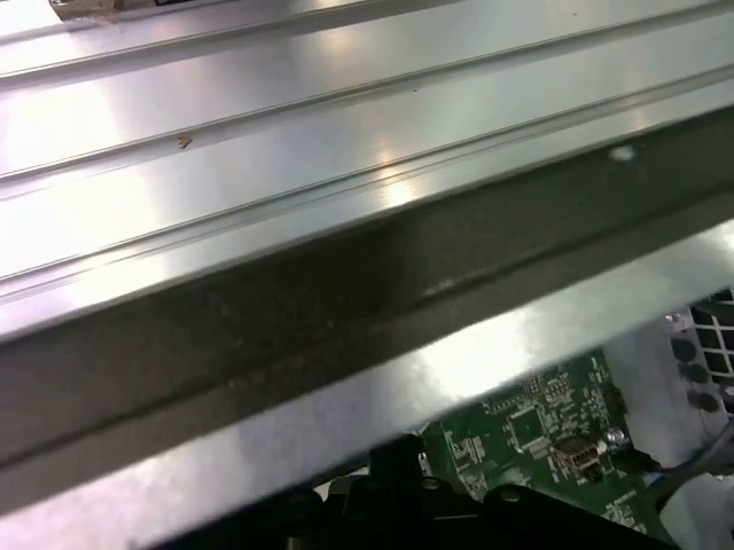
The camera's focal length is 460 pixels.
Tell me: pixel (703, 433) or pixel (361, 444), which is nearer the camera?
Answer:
Pixel (361, 444)
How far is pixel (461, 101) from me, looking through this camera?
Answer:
23.8 cm
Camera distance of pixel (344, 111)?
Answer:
22.3 cm
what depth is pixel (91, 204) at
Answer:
19.5 cm
